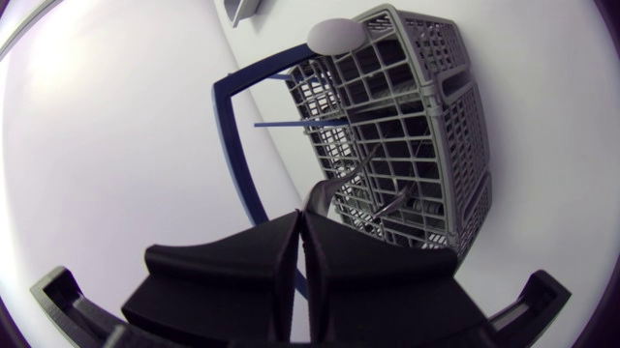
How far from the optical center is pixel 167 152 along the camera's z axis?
1.916 feet

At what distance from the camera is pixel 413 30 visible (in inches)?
3.85

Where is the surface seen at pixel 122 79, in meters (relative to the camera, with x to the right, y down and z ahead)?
(-0.599, -0.263, 0.522)

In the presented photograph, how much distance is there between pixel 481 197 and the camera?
0.156 meters

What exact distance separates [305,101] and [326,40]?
98mm

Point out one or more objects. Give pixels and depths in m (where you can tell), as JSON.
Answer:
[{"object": "grey cutlery basket", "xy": [425, 126]}, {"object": "thin metal handle", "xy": [330, 186], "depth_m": 0.125}]

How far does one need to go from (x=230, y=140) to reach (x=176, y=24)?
31.62 inches

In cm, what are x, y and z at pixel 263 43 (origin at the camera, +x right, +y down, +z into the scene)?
(-9.1, -27.5, 46.9)

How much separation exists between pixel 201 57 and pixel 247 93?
215 mm

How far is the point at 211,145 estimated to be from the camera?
2.110ft

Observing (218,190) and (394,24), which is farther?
(218,190)

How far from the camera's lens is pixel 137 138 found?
1.782 ft

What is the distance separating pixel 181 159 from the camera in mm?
601

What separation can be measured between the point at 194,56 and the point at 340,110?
68.4 centimetres

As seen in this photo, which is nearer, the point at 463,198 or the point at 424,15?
the point at 424,15

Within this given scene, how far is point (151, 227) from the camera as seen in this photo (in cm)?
53.9

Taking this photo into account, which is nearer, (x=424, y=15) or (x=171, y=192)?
(x=424, y=15)

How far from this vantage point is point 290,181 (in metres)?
0.737
